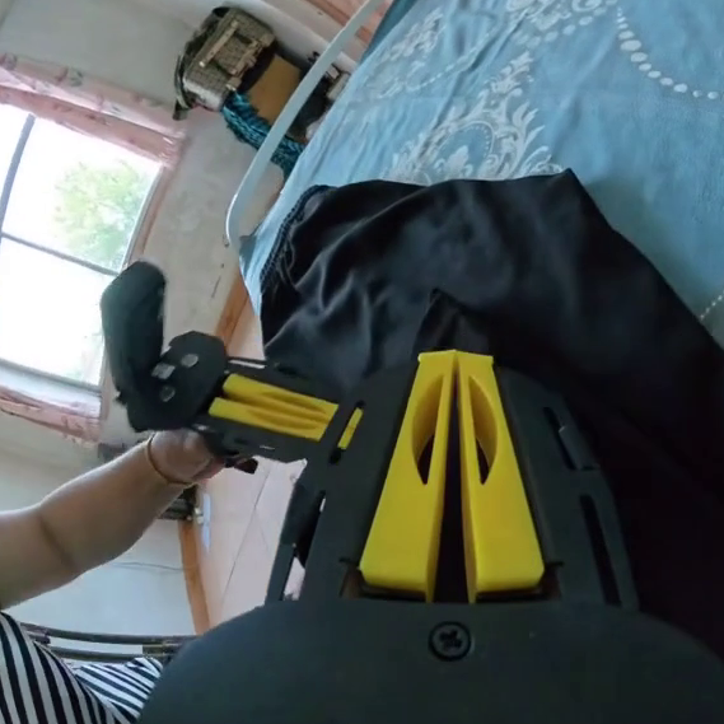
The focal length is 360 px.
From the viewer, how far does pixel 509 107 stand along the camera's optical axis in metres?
0.30

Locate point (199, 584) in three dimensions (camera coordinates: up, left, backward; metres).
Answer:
(-2.146, 1.745, -3.053)

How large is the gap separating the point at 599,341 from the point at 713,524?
0.11 meters

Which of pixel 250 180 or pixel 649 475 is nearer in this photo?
pixel 649 475

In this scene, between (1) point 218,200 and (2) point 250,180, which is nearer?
(2) point 250,180

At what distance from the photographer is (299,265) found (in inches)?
19.34

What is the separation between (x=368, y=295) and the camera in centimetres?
36.2

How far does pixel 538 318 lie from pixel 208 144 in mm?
3230

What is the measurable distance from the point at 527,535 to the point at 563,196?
228 millimetres

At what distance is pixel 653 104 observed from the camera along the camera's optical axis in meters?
0.17

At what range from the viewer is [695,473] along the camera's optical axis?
10.8cm

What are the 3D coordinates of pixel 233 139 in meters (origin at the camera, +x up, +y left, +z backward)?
(1.784, 1.146, -2.588)

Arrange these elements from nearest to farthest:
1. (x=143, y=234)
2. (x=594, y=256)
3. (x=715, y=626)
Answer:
(x=715, y=626), (x=594, y=256), (x=143, y=234)

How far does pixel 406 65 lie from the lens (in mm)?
550

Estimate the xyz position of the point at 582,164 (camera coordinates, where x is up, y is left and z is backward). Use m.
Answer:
(0.157, -0.161, -0.215)

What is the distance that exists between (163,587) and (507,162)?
407.9 cm

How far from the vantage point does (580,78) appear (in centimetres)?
22.8

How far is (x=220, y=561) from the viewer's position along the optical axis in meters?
2.62

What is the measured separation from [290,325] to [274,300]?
3.23 inches

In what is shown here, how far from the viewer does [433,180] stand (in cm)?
36.8

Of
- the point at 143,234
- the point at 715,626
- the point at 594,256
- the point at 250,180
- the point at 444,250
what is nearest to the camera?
the point at 715,626

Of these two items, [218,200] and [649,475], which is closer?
[649,475]

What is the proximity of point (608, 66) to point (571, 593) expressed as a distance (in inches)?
15.41
